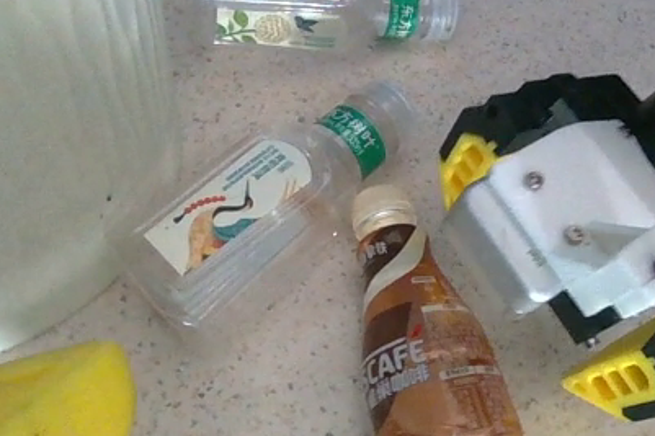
<question>If you pull the bin near <4, 51> toward the centre of the photo, on which side of it are you, right or left?</question>
<answer>right</answer>
<question>Suppose a camera move to centre the bin near <4, 51> is too small. Which side of centre will the bin near <4, 51> still be on, left or right?</question>
<answer>left</answer>
<question>Is the pixel column number of the brown coffee bottle near <436, 412> higher than that of the image's centre column?</question>
<answer>yes</answer>
